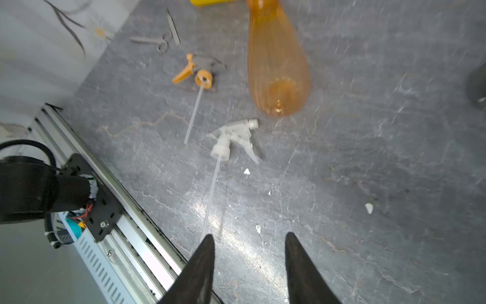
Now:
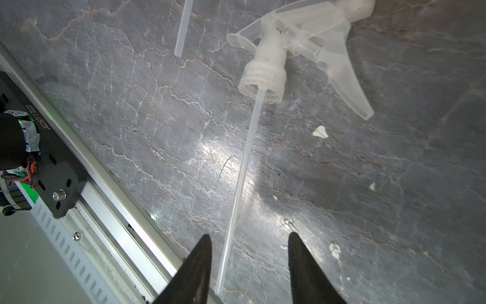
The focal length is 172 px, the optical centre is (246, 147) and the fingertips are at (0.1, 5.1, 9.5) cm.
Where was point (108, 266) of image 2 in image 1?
[129, 271]
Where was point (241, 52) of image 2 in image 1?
[213, 140]
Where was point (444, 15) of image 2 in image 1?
[282, 126]
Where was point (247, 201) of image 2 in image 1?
[216, 210]
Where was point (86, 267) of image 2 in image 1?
[111, 277]
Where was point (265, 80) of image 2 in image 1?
[221, 152]
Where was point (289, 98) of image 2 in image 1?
[233, 158]
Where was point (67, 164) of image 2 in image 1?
[114, 203]
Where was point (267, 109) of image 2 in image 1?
[224, 163]
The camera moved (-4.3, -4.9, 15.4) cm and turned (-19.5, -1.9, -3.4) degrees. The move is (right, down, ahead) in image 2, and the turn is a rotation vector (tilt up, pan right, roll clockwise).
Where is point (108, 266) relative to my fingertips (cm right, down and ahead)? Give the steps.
In image 1: (129, 271)
Lens distortion: small
Without the rotation = (129, 271) rotated by (19.5, 1.9, 3.4) degrees = (149, 190)
Shift in y = 190 − 266 = -76 px
Pixels from centre = 190 − 147 = 43 px
Depth = (focal length × move down − pixels from centre × move ahead) / shift = (172 × (-4.9) − 43 × 15.4) / (-76) = (-842.8 − 662.2) / (-76) = -1505 / (-76) = 19.8 cm
Right of the camera ≈ -15.9 cm
Down from the camera ≈ 12.8 cm
From the fingertips = (right, down, depth) − fingertips = (-15.9, 12.8, 19.8) − (0.1, 5.1, 9.5) = (-16.0, 7.7, 10.3) cm
Between the fingers? no
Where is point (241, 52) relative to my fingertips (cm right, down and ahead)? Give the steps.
In image 1: (213, 140)
Lens distortion: small, but non-square pixels can throw off triangulation
Depth ≈ 13.7 cm
Right of the camera ≈ -0.4 cm
Down from the camera ≈ -7.1 cm
From the fingertips = (right, down, depth) − fingertips = (-0.4, -7.1, 13.7) − (0.1, 5.1, 9.5) = (-0.5, -12.2, 4.2) cm
Between the fingers? no
